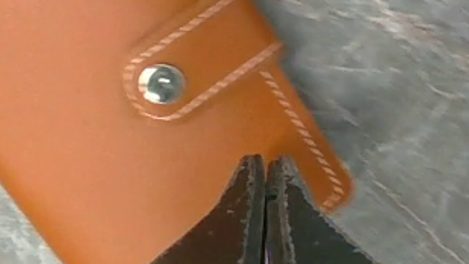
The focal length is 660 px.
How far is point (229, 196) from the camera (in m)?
0.117
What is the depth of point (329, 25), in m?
0.177
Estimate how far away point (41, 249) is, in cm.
18.9
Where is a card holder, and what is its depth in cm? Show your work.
Pixel: (95, 54)
Opposite edges: (3, 184), (253, 3)
Span in the image = sqrt((253 - 3)^2 + (184 - 3)^2) = 309 px
Real span ≈ 8.0 cm
Distance from the camera = focal length * real span / span in the image = 660 * 8.0 / 309 = 17.1 cm
